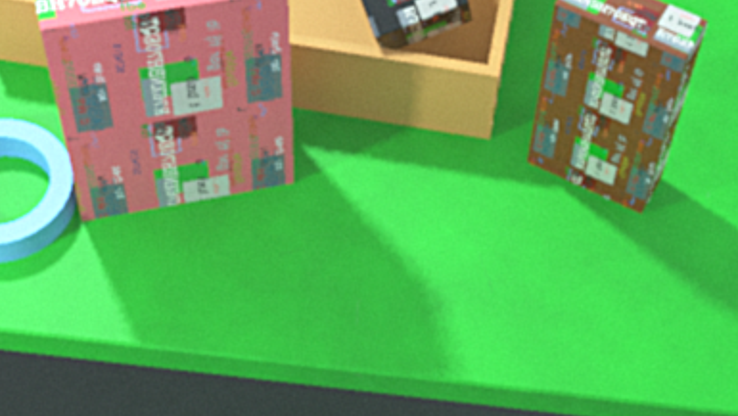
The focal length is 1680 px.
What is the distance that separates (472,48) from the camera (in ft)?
4.198

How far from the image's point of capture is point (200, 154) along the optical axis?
1155mm

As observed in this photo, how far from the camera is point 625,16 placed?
1072 mm

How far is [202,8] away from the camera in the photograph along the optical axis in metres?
1.029

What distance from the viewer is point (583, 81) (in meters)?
1.122

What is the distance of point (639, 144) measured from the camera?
1143 millimetres
